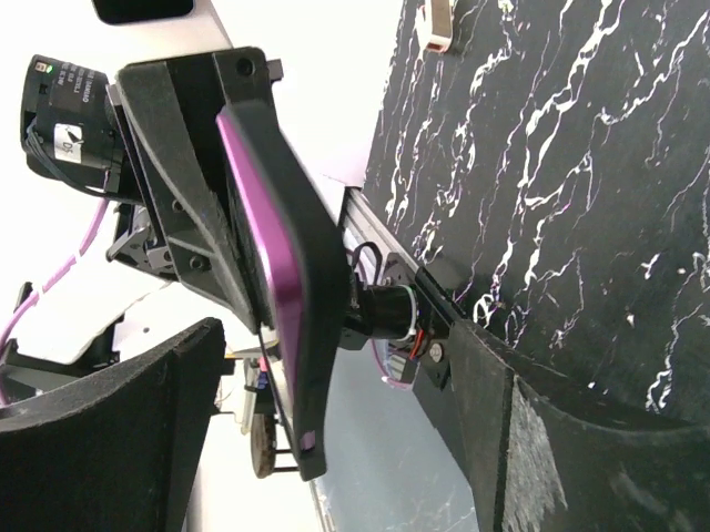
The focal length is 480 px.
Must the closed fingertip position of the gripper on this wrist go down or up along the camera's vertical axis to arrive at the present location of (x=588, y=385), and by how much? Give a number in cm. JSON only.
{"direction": "down", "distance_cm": 6.1}

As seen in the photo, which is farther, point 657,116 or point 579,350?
point 579,350

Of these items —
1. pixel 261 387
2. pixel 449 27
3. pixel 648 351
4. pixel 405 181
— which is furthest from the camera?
pixel 261 387

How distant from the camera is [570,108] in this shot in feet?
1.146

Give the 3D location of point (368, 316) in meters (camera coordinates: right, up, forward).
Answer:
(0.015, -0.054, 0.513)

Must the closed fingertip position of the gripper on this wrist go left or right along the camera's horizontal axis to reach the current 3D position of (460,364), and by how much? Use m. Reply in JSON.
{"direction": "right", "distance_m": 0.035}

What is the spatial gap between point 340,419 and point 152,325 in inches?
15.88

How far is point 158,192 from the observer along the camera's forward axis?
0.721ft

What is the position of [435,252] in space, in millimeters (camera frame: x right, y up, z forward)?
(88, 15, 526)

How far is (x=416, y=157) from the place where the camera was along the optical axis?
0.582m

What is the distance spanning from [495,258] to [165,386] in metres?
0.363

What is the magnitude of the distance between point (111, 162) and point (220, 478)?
2391 mm

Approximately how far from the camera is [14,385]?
45.7 centimetres

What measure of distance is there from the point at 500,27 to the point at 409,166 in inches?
7.84

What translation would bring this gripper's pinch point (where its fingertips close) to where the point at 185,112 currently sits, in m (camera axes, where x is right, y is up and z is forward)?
(-0.068, 0.086, 0.062)

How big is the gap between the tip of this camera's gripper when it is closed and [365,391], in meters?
0.571

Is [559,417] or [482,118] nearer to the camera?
[559,417]

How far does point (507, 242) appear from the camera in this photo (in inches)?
16.14

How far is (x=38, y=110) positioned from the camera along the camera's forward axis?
0.256 meters

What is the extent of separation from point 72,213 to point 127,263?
1.342 ft

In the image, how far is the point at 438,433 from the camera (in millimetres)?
495

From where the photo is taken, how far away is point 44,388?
444mm

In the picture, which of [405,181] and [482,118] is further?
[405,181]

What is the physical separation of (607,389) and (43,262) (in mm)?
738

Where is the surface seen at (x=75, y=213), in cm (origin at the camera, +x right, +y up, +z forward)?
(-39.6, 7.5, 68.4)

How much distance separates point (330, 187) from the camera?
30.95 inches

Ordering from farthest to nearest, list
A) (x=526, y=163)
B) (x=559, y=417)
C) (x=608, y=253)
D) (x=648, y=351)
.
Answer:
(x=526, y=163), (x=608, y=253), (x=648, y=351), (x=559, y=417)
